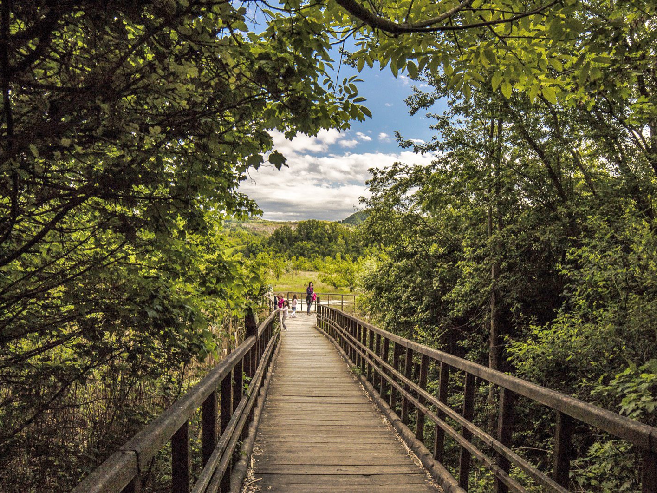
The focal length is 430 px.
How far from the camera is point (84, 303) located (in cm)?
282

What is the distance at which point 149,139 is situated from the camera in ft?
7.88

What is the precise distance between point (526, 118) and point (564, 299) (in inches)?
152

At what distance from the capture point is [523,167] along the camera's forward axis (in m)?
8.39

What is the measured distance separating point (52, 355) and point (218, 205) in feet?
7.25

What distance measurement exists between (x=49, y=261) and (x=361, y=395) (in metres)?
5.23

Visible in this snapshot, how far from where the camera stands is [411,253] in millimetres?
11977

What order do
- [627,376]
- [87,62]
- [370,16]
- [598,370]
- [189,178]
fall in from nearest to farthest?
[370,16] → [87,62] → [189,178] → [627,376] → [598,370]

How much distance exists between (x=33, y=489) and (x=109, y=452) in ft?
1.88

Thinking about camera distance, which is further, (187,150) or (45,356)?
(45,356)

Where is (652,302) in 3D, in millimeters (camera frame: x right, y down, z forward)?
(4089, 709, 5291)

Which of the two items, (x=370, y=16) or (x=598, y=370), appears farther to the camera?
(x=598, y=370)

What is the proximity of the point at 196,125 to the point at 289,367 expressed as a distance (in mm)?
7940

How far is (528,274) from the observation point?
919 cm

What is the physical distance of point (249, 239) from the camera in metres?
7.82

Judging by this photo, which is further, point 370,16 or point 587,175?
point 587,175

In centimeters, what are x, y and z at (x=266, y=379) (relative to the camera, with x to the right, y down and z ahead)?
(-106, 229, 736)

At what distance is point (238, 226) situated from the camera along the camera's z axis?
33.0 feet

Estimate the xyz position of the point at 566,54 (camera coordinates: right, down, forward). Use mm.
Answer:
(1698, -1369, 2997)

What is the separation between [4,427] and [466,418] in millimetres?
3482

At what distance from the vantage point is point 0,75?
182cm

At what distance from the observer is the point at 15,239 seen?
2.56 meters

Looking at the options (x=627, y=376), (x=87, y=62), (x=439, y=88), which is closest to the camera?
(x=87, y=62)
